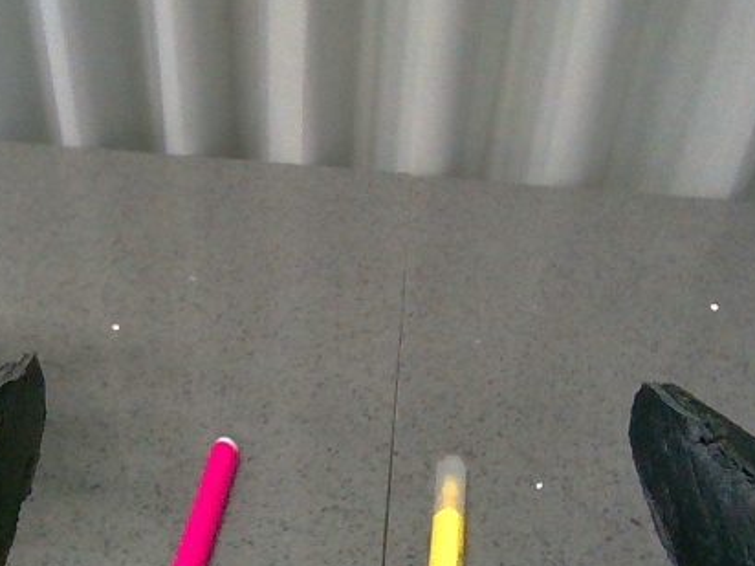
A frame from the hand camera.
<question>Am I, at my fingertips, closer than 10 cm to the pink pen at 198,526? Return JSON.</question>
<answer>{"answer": false}</answer>
